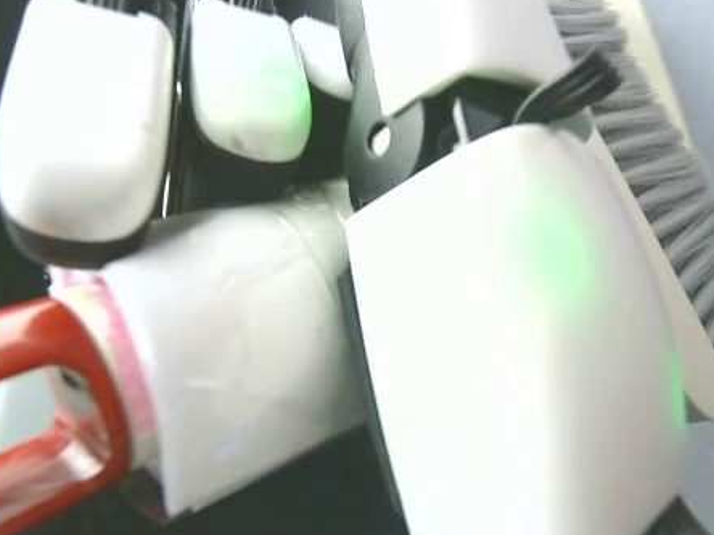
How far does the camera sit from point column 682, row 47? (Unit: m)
0.186 m.

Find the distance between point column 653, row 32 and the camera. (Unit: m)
0.193 m.

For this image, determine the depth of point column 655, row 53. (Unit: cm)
19.6 cm.

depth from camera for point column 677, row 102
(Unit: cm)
19.7 cm.

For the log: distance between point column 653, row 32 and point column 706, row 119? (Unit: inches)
1.6 in.

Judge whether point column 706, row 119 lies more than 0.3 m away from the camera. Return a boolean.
False

